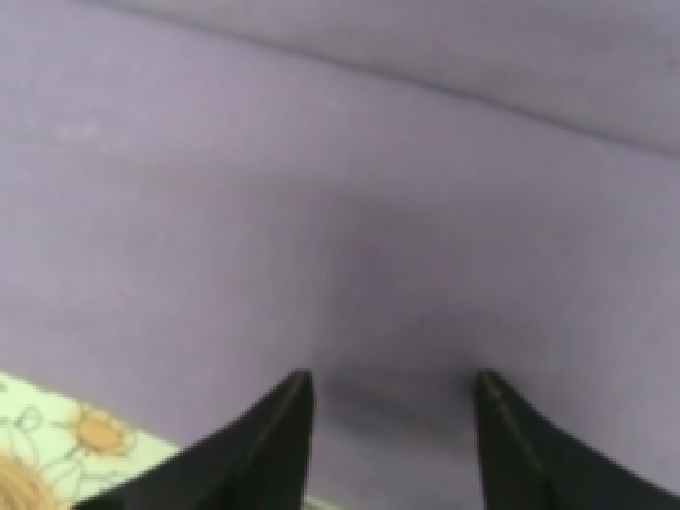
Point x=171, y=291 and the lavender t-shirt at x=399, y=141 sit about 6.7 centimetres from each other.
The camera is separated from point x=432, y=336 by 14.8 centimetres.
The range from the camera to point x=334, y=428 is 16.4 centimetres.
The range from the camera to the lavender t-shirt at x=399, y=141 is 13.4 centimetres.
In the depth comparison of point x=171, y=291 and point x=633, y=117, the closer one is point x=633, y=117.
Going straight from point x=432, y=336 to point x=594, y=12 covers 7.3 centimetres.
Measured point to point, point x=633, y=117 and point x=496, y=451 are 6.6 centimetres apart.
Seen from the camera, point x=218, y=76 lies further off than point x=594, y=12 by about 2.4 centimetres.
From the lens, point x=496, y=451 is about 11.1 centimetres away.
